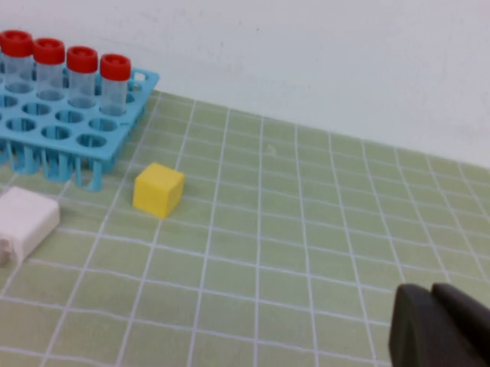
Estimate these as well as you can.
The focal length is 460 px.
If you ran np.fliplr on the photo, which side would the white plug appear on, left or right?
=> Right.
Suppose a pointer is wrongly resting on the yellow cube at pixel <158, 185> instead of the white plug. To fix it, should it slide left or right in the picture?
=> Left.
